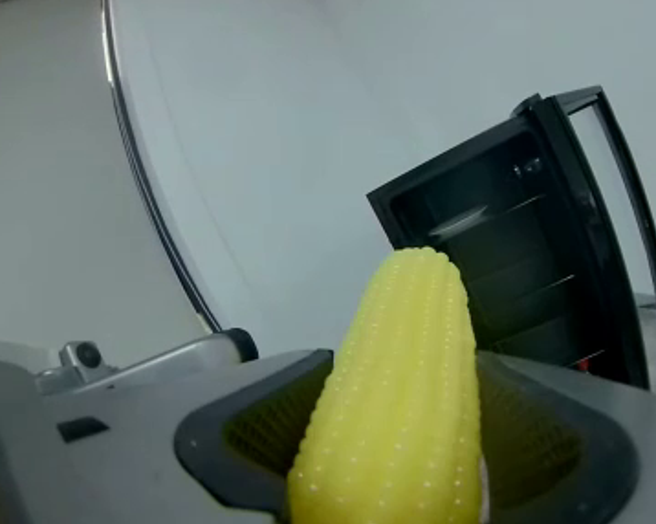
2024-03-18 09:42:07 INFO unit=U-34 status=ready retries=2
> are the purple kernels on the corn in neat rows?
the kernels are in rows, but they're yellow rather than purple.
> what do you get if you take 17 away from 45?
45 minus 17 is 28.
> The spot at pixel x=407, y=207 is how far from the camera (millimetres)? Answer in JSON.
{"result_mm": 611}
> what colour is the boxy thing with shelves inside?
black
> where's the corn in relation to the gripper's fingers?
between them
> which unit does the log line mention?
U-34
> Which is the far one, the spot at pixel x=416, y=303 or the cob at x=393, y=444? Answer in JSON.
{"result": "spot at pixel x=416, y=303"}
